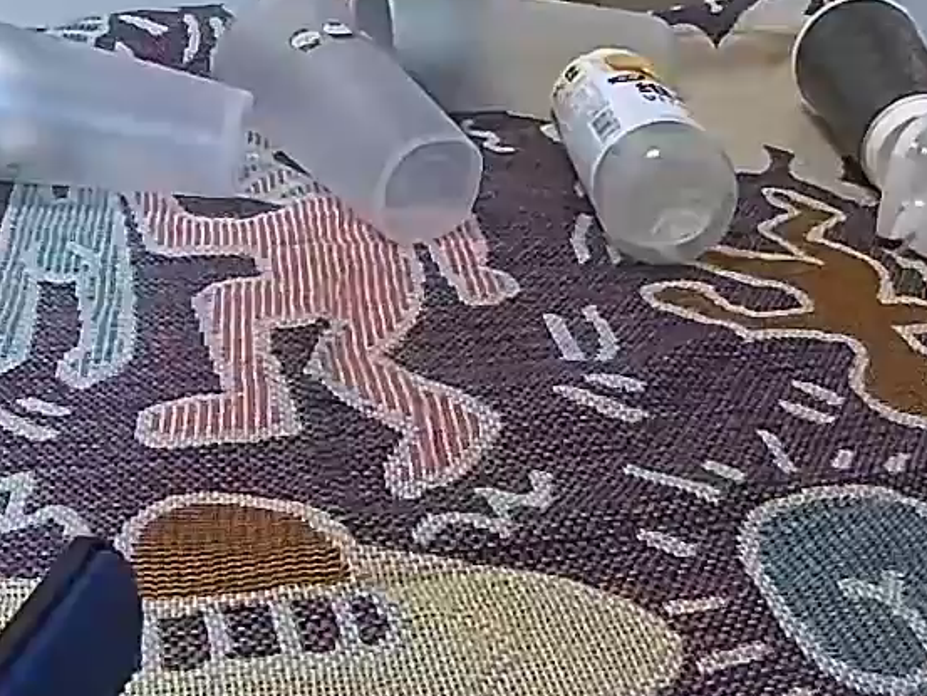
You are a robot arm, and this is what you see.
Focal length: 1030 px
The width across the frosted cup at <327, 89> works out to 65 millimetres.
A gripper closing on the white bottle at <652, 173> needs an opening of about 57 millimetres.
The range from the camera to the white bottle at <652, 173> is 440 millimetres.
